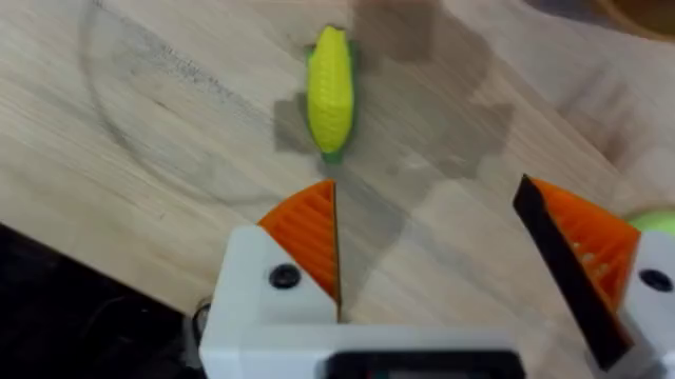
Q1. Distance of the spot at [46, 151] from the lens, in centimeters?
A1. Approximately 30.5 cm.

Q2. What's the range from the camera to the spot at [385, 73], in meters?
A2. The depth is 0.292 m.

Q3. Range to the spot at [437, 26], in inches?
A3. I'd estimate 11.1 in.

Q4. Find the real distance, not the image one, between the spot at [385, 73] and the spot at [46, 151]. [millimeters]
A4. Estimated: 274 mm.

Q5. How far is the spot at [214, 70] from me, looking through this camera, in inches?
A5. I'd say 11.3 in.

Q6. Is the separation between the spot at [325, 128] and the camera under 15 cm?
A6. No.

